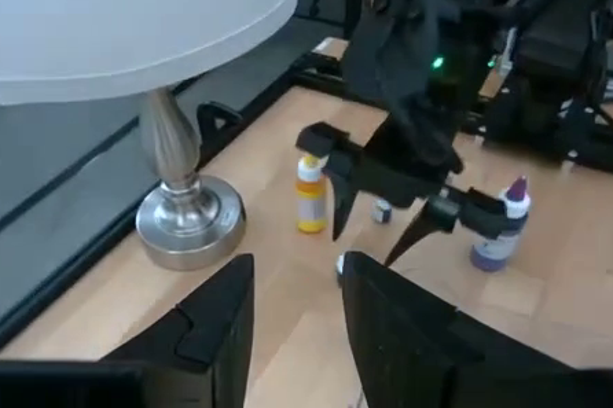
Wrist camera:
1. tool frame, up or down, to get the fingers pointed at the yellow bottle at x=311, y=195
Down
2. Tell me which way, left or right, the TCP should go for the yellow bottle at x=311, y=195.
Right
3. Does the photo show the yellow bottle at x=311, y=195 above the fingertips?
Yes
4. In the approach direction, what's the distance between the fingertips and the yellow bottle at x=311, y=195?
Roughly 349 millimeters
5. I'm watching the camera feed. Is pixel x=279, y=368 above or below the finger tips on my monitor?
Below
